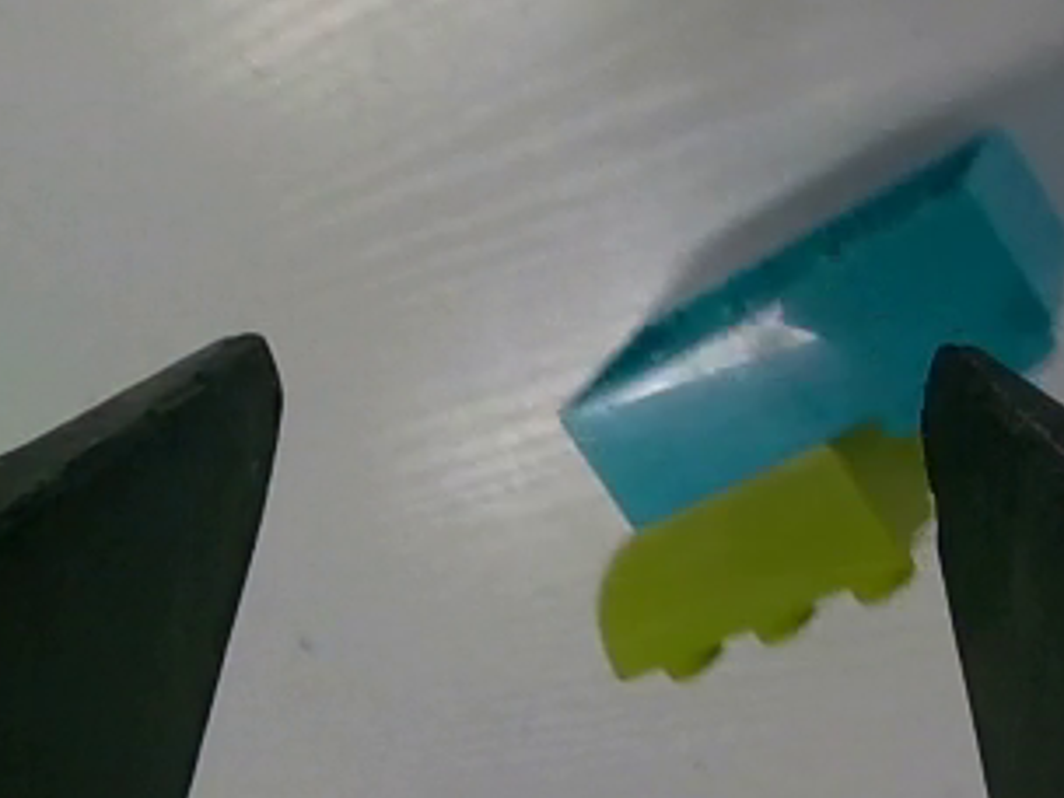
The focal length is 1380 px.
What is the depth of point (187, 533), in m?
0.124
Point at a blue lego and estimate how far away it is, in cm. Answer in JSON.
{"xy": [806, 351], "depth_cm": 16.1}
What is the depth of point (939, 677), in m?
0.212
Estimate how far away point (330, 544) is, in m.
0.246
